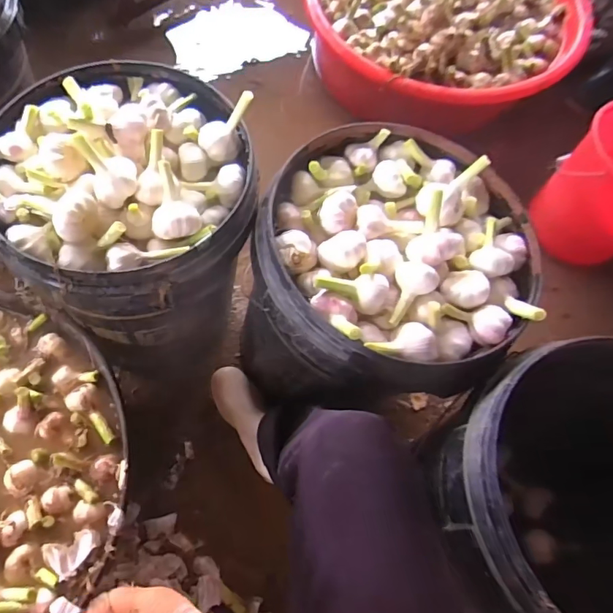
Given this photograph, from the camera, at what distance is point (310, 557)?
0.39 meters

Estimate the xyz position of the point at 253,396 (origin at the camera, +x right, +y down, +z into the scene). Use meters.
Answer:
(-0.108, 0.176, 0.865)

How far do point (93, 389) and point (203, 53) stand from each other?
5.616 ft

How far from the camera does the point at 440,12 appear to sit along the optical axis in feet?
3.76

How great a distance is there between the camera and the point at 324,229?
0.62 meters

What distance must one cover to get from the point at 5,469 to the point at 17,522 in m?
0.09

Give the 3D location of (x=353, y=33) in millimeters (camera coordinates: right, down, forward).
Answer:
(97, -650, 1203)

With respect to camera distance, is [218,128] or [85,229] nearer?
[85,229]

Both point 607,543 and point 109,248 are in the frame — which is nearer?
point 109,248

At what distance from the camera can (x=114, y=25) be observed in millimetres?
1304

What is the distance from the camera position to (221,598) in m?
0.70

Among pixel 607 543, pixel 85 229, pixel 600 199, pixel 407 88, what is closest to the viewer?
pixel 85 229

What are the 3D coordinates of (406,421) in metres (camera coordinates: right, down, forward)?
(0.191, 0.238, 0.961)

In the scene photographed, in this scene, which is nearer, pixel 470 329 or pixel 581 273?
pixel 470 329

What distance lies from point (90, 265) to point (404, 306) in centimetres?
37.9

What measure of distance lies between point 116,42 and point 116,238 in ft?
3.63

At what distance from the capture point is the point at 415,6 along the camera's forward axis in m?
1.28

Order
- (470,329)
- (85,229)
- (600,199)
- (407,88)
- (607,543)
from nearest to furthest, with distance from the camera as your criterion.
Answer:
(85,229)
(470,329)
(607,543)
(600,199)
(407,88)

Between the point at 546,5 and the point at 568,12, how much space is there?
0.07 meters

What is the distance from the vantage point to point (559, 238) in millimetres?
1133

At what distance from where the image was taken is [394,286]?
570mm

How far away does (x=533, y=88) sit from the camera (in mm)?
1197

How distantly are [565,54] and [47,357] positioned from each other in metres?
1.34
